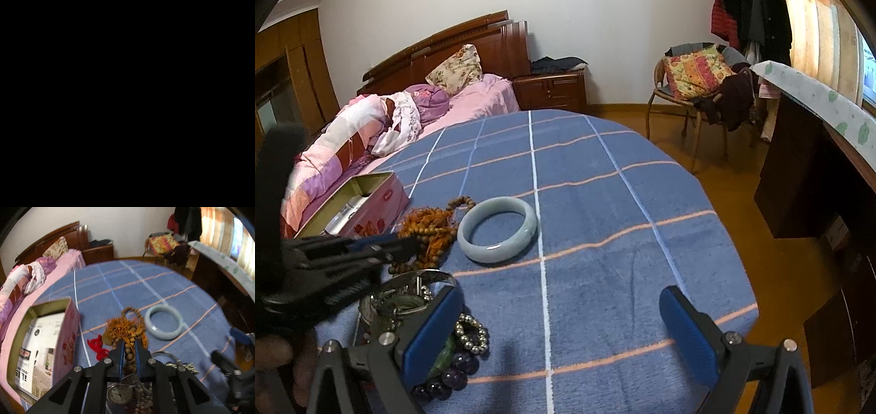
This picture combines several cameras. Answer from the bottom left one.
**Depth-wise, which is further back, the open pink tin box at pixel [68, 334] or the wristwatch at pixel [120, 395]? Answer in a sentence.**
The open pink tin box is deeper.

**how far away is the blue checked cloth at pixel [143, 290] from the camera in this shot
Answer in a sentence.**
I'd estimate 23.6 cm.

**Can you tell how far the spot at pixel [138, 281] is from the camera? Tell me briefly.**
Roughly 25.9 cm from the viewpoint.

